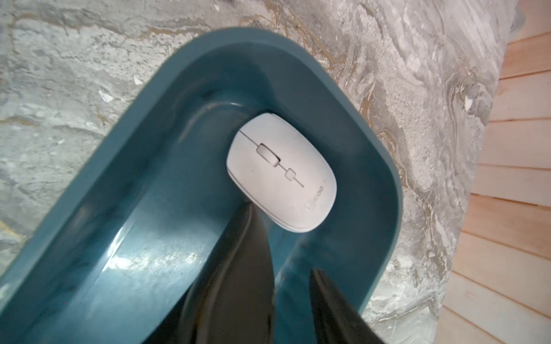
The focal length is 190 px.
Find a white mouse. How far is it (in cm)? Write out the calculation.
Pixel: (281, 173)
Endpoints: (239, 130), (326, 217)
Apparent size = √((326 - 239)² + (217 - 130)²) = 123 px
Actual size ≈ 9.2 cm
Distance from the camera = focal length · actual size / apparent size = 190 · 9.2 / 123 = 14.2 cm
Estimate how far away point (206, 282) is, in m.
0.07
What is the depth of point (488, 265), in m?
0.32
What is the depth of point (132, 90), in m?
0.12
